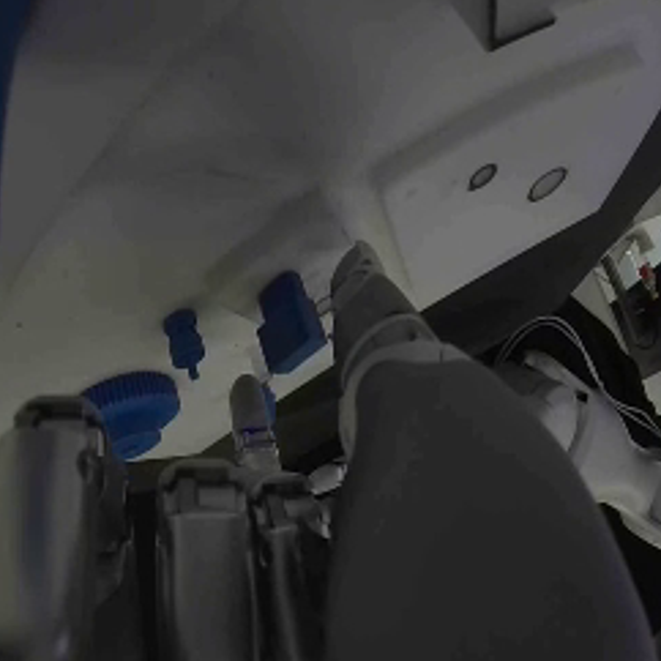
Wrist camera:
(1) For my depth test, please say which of the peg located at (184, 342) and the spot at pixel (151, 394) is the farther object.
Solution: spot at pixel (151, 394)
(2) Could you check which is nearer to the camera, the blue block located at (288, 318) or the spot at pixel (411, 255)?
Solution: blue block located at (288, 318)
(3) I want to know how far the spot at pixel (553, 288) is from the camera. Measure in meters. Leave out the unit.
Solution: 0.425
(4) I'm trying to tell which is farther from the camera, the spot at pixel (645, 487) or the spot at pixel (310, 293).
Solution: spot at pixel (645, 487)
(5) distance camera the spot at pixel (167, 132)
Measure in meters. Leave out the unit.
Solution: 0.080
